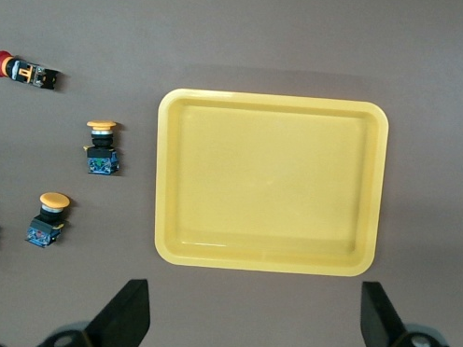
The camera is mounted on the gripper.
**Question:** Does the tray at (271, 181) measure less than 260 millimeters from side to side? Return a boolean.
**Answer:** false

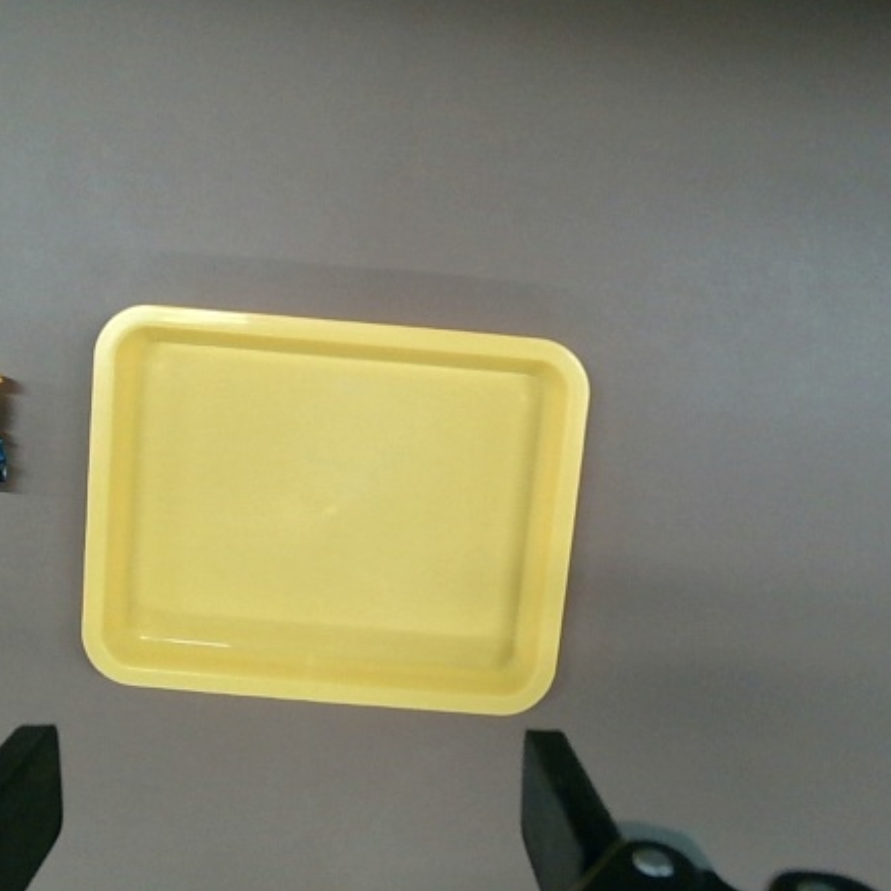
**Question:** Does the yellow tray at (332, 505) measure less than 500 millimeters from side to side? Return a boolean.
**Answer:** true

